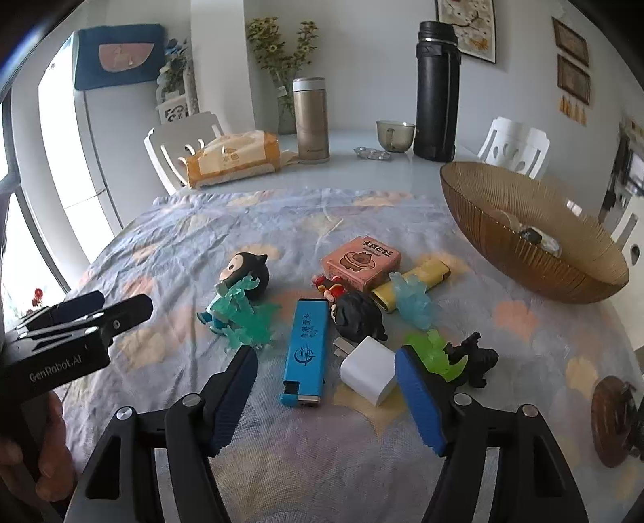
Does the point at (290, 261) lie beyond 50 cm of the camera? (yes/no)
No

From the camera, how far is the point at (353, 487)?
8.8 cm

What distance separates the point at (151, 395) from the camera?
12.8 cm

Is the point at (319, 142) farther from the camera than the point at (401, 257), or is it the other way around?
The point at (319, 142)

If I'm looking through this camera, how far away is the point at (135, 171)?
81.9 cm

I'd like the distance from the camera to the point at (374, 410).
12.4 cm

